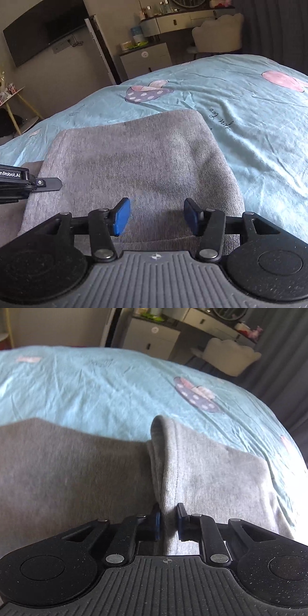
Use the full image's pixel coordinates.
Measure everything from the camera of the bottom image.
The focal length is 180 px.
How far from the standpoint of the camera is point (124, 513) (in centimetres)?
16.9

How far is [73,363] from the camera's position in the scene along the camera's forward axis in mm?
323

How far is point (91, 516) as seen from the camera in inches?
6.12

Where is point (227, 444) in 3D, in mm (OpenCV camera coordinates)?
(148, -35, 336)

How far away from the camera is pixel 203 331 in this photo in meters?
1.124

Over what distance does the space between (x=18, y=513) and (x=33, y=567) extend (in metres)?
0.114

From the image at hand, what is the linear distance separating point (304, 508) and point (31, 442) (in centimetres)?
53.9

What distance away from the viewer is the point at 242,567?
5.0 cm

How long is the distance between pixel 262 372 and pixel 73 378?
1598mm

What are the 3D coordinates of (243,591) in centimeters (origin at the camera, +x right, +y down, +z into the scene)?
(2.7, 4.1, 3.9)

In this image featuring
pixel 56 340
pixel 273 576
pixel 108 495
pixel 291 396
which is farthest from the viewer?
pixel 56 340

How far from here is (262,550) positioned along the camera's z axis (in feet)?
0.186

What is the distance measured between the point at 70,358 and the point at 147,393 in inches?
8.41

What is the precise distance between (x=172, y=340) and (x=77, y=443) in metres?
1.348

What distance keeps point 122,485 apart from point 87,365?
0.310 m

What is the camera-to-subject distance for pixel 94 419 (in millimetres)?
251

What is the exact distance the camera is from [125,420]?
26.7 cm

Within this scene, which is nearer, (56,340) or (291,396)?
(291,396)

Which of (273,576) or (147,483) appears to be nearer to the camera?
(273,576)

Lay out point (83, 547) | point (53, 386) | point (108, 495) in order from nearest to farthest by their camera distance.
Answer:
point (83, 547), point (108, 495), point (53, 386)

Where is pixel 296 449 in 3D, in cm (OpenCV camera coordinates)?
(52.5, -5.1, 50.0)

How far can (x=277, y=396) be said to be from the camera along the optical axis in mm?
1105
